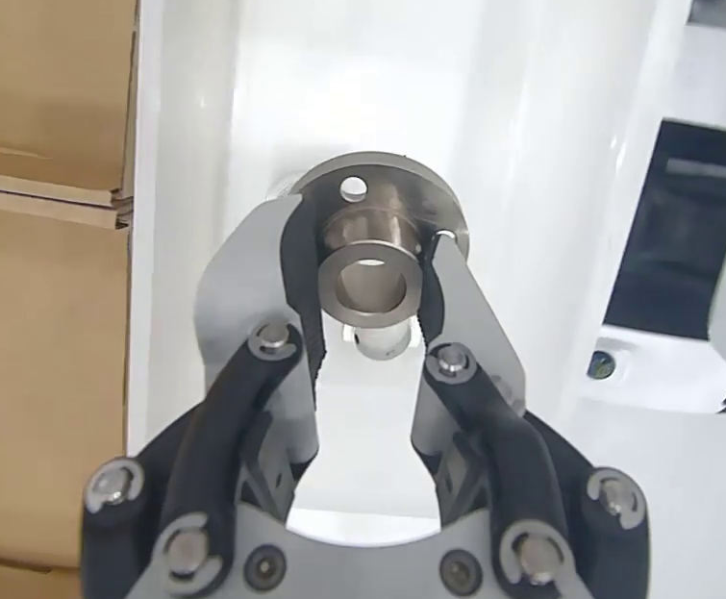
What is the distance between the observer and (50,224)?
27.1 cm

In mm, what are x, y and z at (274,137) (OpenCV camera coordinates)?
(-52, -95, 262)

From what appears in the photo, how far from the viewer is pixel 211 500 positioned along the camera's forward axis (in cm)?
6.8

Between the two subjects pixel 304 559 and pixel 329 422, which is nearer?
pixel 304 559

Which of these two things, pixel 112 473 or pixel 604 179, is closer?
pixel 112 473

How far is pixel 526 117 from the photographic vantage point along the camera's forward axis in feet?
0.87

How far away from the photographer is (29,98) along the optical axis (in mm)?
247

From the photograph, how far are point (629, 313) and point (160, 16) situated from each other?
730mm

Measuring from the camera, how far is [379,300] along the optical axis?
13.1 cm

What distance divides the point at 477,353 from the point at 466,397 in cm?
1.2

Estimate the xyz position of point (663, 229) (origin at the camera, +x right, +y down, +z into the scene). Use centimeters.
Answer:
(46.0, -10.6, 69.0)

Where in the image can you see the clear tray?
(195, 21)

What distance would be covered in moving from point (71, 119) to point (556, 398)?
30.4cm

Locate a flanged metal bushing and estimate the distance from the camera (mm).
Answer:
(378,219), 119 mm

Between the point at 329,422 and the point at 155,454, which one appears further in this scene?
the point at 329,422

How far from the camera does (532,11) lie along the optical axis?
24.6 centimetres

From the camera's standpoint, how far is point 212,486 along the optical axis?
0.07 meters

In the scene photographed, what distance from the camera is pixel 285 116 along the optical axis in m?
0.26

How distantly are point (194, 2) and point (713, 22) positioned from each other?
1085 mm
